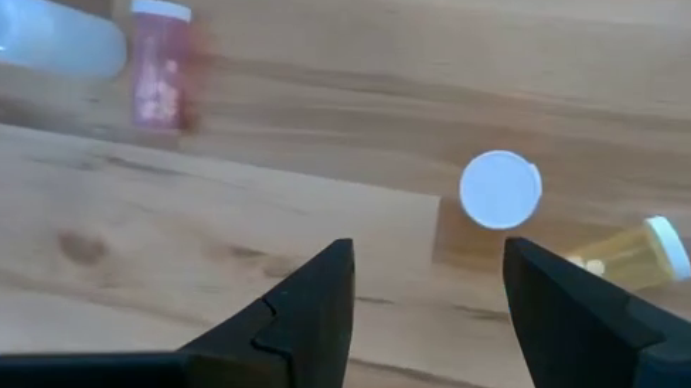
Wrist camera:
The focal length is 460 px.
After a left-right flip of the image, is the white cap seen at [146, 6] to the right or left of the white bottle seen at [23, 30]?
Left
Measured horizontally, which is nearer the right border of the photo: the white cap seen at [146, 6] or the white bottle seen at [23, 30]?
The white cap
